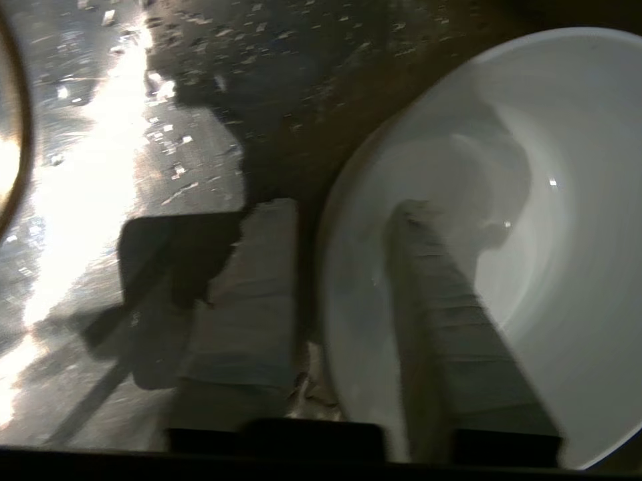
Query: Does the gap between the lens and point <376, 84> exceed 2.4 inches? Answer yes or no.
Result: yes
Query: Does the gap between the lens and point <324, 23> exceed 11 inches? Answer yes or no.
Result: no
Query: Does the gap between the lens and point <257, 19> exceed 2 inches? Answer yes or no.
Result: yes
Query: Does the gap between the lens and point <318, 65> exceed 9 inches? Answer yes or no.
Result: no
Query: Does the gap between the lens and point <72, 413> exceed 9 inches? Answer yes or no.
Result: no
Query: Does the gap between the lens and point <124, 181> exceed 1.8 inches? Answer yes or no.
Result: yes
